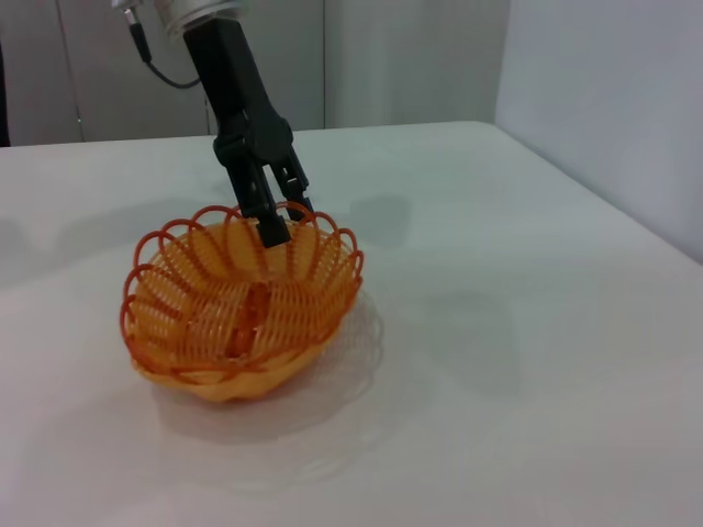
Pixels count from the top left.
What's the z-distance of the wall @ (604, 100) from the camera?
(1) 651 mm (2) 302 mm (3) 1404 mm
(1) 651 mm
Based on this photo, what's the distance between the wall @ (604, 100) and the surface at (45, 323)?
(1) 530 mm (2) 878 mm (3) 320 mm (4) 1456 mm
(1) 530 mm
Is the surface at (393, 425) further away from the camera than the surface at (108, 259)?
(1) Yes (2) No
(2) No
